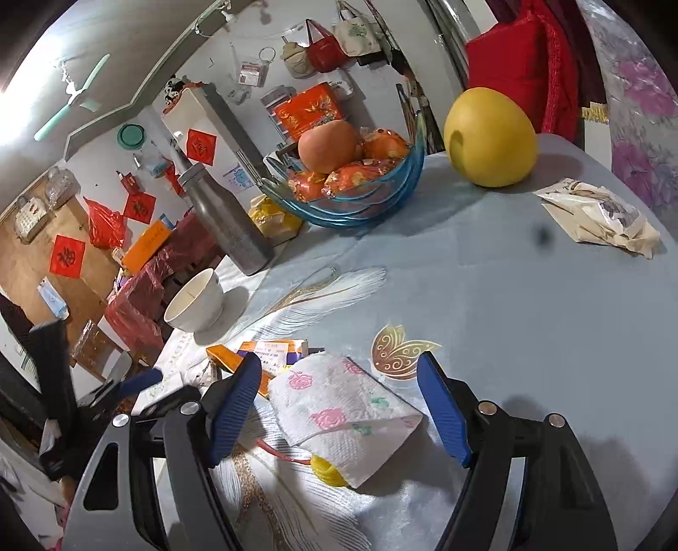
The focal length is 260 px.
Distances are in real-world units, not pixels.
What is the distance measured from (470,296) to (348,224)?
201 mm

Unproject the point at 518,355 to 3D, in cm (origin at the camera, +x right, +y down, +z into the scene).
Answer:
(11.9, 4.5, 14.2)

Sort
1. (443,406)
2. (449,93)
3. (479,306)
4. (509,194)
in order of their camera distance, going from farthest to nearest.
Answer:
(449,93)
(509,194)
(479,306)
(443,406)

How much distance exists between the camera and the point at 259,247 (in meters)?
0.42

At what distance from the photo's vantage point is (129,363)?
4.460 ft

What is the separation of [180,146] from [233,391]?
2833mm

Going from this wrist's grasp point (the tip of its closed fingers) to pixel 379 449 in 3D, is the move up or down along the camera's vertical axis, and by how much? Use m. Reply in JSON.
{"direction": "down", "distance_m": 0.051}

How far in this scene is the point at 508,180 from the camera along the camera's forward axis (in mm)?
239

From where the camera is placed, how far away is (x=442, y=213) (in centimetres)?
29.0

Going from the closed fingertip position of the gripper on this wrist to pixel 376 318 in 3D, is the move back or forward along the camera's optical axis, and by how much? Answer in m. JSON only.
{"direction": "forward", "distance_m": 0.100}

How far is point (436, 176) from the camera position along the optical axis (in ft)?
1.19

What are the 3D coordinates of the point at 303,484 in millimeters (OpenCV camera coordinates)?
(-27, 142, 148)

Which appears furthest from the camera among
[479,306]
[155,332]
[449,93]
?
[449,93]

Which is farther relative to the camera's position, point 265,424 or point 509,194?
point 509,194

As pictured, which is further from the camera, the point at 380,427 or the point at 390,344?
the point at 390,344

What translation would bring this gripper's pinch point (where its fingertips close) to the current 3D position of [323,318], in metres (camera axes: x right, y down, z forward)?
(-0.019, -0.006, 0.132)

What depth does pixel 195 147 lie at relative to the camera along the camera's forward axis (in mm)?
1953

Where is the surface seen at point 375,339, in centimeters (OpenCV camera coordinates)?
(2.9, 4.3, 21.3)

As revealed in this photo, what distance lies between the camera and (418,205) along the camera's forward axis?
0.33 meters

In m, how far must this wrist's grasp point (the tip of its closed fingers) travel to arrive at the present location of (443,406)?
0.06

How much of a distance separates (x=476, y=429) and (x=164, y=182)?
326.9 cm

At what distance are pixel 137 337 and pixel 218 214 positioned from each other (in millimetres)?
1587

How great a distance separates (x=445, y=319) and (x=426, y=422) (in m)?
0.08

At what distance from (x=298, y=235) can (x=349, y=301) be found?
235mm

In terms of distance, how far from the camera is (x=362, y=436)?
12.5cm

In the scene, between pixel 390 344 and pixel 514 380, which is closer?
pixel 514 380

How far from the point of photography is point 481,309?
0.18m
